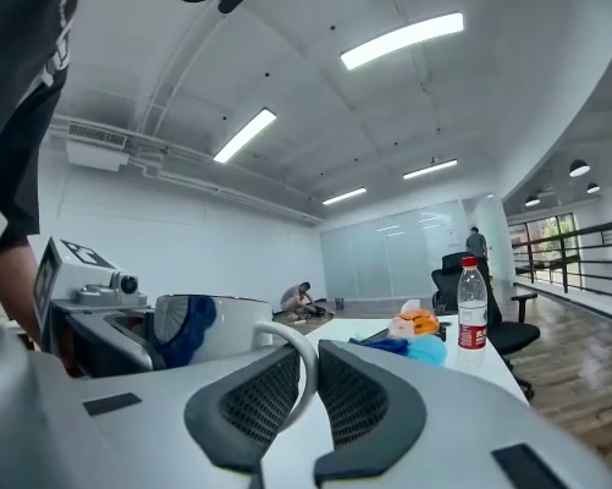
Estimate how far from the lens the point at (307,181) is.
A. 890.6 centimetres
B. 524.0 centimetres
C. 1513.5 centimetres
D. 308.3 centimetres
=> B
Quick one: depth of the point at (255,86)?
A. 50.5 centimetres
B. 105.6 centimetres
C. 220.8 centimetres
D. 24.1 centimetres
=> C
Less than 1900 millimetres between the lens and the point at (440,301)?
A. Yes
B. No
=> B
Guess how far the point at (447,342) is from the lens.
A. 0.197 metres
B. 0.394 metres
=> B
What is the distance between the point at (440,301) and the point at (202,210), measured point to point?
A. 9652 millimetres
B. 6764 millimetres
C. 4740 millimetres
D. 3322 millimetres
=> C
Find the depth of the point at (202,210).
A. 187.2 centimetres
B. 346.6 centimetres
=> B
